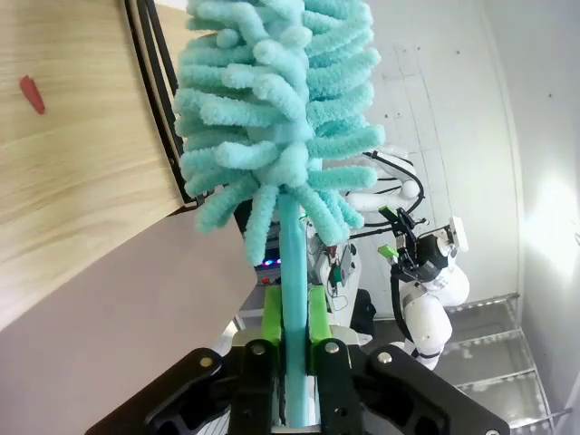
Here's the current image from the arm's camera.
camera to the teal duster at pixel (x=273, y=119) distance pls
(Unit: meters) 0.102 meters
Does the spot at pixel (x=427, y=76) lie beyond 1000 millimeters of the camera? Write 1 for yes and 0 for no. 1
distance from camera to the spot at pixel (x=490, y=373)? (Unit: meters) 2.678 meters
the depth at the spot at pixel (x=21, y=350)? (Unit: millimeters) 336 millimeters
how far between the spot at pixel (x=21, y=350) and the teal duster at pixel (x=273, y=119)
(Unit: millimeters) 504 millimeters
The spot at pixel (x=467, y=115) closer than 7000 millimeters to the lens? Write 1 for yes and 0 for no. 1
